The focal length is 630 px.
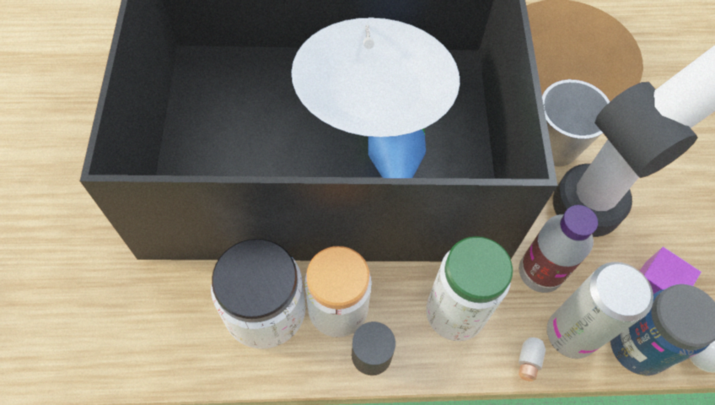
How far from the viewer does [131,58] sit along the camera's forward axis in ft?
2.07

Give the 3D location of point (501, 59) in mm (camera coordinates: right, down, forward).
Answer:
(160, -159, 703)

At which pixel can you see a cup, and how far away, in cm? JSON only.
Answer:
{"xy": [572, 117], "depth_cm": 74.2}

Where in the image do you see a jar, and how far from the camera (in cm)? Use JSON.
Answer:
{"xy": [337, 291], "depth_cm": 55.8}

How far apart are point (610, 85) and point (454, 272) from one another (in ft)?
1.31

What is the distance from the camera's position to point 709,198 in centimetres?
72.8

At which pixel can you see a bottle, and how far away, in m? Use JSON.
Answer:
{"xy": [558, 249], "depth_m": 0.588}

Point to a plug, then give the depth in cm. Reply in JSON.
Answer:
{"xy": [531, 359], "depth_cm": 61.3}

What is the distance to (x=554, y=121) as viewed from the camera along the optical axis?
0.75 meters

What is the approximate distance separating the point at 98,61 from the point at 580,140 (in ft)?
1.93

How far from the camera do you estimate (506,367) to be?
63.1cm

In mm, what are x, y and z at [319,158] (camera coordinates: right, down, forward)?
(-44, -52, 735)

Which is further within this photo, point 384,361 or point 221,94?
point 221,94

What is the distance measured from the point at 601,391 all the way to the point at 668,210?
0.755 feet

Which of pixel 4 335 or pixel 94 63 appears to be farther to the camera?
pixel 94 63

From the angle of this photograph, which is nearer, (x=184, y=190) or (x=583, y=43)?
(x=184, y=190)

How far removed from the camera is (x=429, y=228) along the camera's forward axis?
0.61 m

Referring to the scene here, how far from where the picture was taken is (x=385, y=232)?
0.61 m

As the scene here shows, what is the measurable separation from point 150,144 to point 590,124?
1.630ft

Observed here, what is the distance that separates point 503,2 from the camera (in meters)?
0.69

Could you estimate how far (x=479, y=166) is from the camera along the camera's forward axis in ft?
2.41
